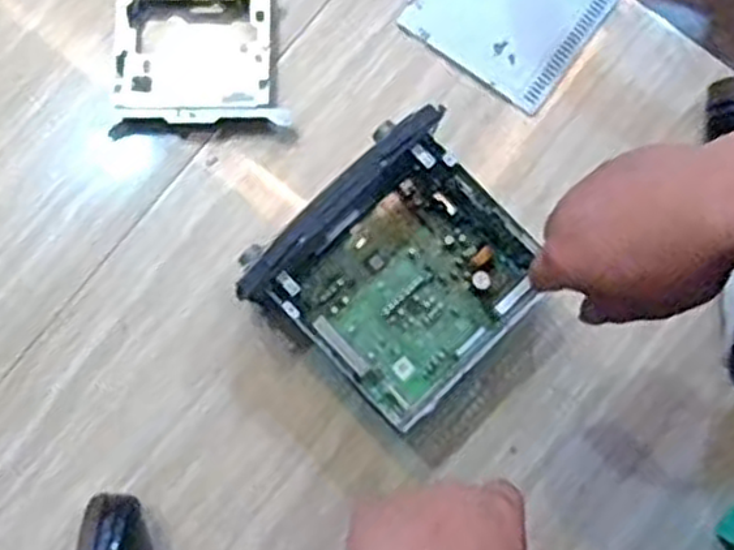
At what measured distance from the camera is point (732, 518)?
2.483ft

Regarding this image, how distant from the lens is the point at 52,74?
81.4 cm

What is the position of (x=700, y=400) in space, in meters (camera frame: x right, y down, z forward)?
(0.294, 0.110, 0.795)

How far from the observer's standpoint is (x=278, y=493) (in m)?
0.768

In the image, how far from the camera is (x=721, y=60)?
824 mm

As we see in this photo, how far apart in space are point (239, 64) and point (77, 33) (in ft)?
0.520

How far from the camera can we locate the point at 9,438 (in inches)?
30.70

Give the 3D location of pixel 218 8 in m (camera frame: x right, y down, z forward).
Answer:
(-0.139, -0.250, 0.817)

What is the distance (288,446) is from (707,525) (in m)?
0.361

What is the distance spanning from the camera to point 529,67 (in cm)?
82.2

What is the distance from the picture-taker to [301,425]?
0.778 m

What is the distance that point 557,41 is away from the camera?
0.820m

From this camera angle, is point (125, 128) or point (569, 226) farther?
point (125, 128)

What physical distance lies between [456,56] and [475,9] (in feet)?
0.163

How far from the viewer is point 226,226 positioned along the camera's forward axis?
79.6cm

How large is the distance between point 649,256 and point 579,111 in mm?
452

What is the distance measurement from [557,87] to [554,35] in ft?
0.164

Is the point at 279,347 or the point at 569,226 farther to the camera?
the point at 279,347

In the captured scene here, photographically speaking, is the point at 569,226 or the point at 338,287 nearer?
the point at 569,226

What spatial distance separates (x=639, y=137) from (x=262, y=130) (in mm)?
343

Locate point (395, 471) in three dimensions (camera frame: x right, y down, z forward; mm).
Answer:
(24, 168, 774)
